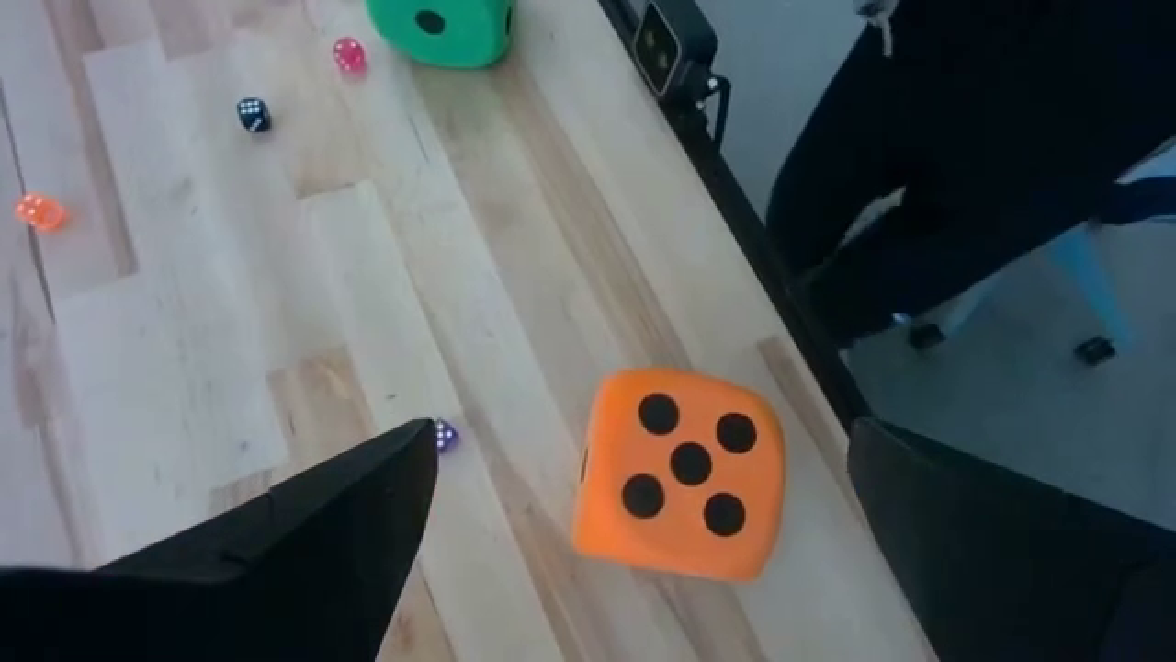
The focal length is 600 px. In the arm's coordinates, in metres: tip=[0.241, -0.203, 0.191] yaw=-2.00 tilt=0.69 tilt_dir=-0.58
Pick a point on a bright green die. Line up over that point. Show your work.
Bright green die: at (451, 34)
Spot straight below the gripper: (579, 494)
Offset right in the picture ~ -0.074 m
Offset up in the picture ~ 0.267 m
Picture right, in the arm's axes = (cos(yaw), sin(yaw)) = (cos(-2.00), sin(-2.00)) = (-0.416, -0.909)
Picture up, in the arm's axes = (-sin(yaw), cos(yaw)) = (0.909, -0.416)
Move = offset right * picture right + offset up * picture up = -0.074 * (-0.416, -0.909) + 0.267 * (0.909, -0.416) = (0.273, -0.044) m
Target = tip + move = (0.241, -0.203) + (0.273, -0.044) = (0.514, -0.247) m
Length of the move = sqrt(0.273**2 + (-0.044)**2) = 0.277 m
Lined up before moving (within 0.02 m)? 0.277 >= 0.02, so no
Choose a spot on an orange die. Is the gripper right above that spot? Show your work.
Orange die: at (680, 502)
Spot straight below the gripper: (579, 494)
Offset right in the picture ~ 0.038 m
Offset up in the picture ~ -0.004 m
Picture right, in the arm's axes = (cos(yaw), sin(yaw)) = (cos(-2.00), sin(-2.00)) = (-0.416, -0.909)
Picture up, in the arm's axes = (-sin(yaw), cos(yaw)) = (0.909, -0.416)
Move = offset right * picture right + offset up * picture up = 0.038 * (-0.416, -0.909) + (-0.004) * (0.909, -0.416) = (-0.019, -0.033) m
Target = tip + move = (0.241, -0.203) + (-0.019, -0.033) = (0.222, -0.236) m
Length of the move = sqrt((-0.019)**2 + (-0.033)**2) = 0.038 m
Lined up (within 0.02 m)? 0.038 >= 0.02, so no
